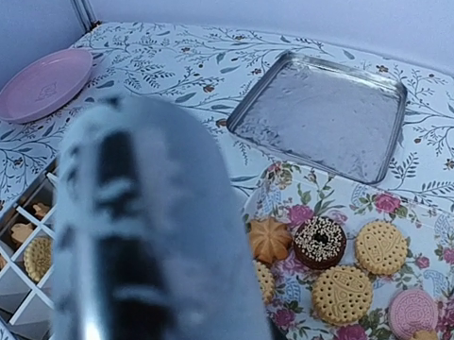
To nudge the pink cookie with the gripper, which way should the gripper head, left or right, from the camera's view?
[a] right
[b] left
[a] right
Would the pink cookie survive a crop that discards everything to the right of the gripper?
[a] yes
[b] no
[b] no
